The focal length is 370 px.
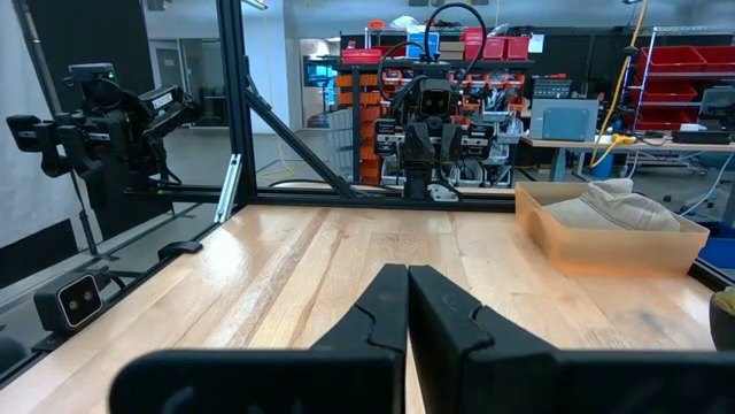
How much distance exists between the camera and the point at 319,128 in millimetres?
4415

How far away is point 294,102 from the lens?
4.325 m

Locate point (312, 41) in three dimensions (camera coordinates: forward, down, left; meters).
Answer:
(4.155, -1.886, 0.623)

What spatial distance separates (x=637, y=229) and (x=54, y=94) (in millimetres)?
2814

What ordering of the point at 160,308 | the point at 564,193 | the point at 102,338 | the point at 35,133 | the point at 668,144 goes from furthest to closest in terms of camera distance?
the point at 668,144, the point at 564,193, the point at 35,133, the point at 160,308, the point at 102,338

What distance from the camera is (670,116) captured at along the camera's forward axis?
315.2 centimetres

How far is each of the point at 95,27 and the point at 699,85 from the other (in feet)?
14.966

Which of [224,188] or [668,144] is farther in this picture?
[668,144]

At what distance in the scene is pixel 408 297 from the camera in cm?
8.3

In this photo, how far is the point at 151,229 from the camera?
2.783 meters

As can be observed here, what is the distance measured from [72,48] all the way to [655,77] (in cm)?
429.6

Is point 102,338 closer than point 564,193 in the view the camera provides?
Yes

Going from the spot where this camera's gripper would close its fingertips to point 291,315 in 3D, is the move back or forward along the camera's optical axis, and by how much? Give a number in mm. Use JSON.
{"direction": "forward", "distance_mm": 304}

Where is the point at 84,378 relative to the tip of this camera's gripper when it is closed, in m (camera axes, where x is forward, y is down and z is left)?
(0.211, 0.126, 0.257)

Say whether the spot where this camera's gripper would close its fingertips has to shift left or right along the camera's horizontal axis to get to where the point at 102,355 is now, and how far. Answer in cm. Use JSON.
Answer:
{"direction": "left", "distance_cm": 26.1}

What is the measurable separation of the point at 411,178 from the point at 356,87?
2.212 meters

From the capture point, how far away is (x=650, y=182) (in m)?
3.428

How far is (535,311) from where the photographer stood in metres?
0.422

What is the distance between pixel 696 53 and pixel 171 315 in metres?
4.213

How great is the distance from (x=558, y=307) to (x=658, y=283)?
16.6 centimetres

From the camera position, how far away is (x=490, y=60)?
2.318m

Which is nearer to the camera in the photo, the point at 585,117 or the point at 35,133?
the point at 35,133

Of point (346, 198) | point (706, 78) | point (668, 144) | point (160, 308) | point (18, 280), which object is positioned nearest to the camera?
point (160, 308)

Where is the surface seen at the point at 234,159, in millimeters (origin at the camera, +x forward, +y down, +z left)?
(748, -104, 268)

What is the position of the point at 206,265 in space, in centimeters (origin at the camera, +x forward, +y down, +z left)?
(52.7, 7.6, 23.0)

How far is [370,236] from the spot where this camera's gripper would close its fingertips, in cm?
52.4

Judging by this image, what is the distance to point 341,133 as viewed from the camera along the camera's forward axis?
294.4 centimetres
